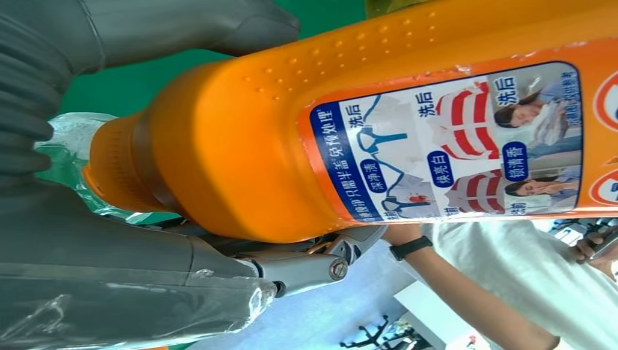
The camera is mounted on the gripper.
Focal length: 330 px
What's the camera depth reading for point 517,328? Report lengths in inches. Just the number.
19

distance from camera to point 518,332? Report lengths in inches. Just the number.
19

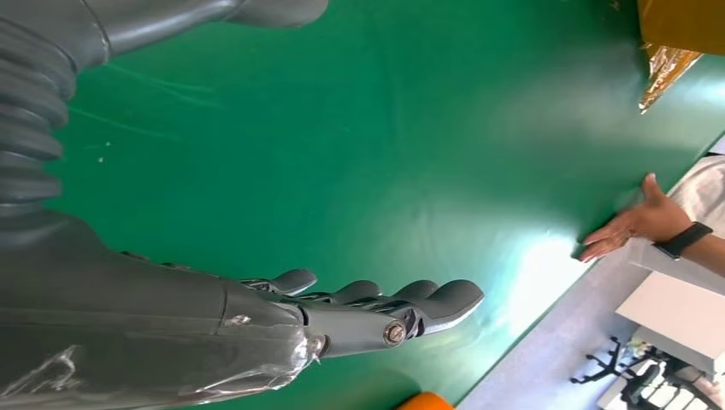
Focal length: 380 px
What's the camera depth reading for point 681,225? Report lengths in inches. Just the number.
17

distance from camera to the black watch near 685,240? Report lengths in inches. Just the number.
17

